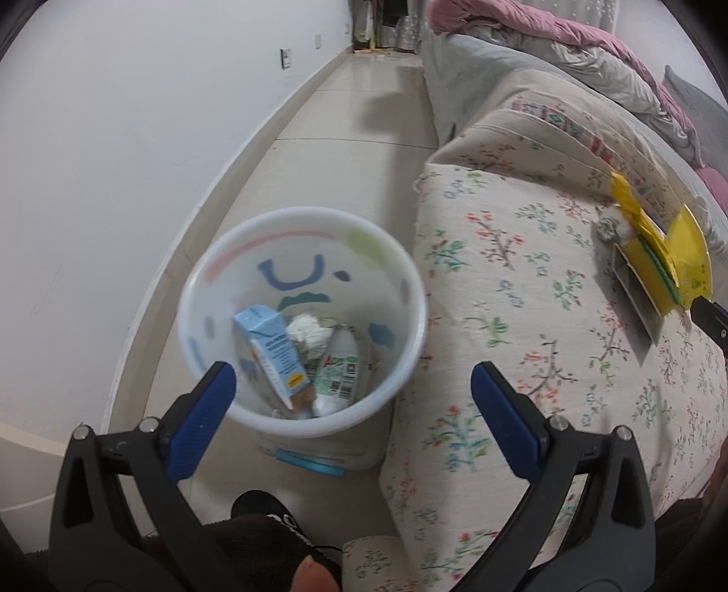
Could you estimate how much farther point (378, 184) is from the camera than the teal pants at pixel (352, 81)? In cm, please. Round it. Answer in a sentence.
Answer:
I can't spot any teal pants.
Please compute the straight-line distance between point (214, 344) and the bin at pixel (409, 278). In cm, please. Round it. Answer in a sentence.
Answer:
The distance of point (214, 344) from the bin at pixel (409, 278) is about 17 centimetres.
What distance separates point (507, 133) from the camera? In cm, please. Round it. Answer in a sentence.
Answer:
From the viewpoint of this photo, point (507, 133) is 23 centimetres away.
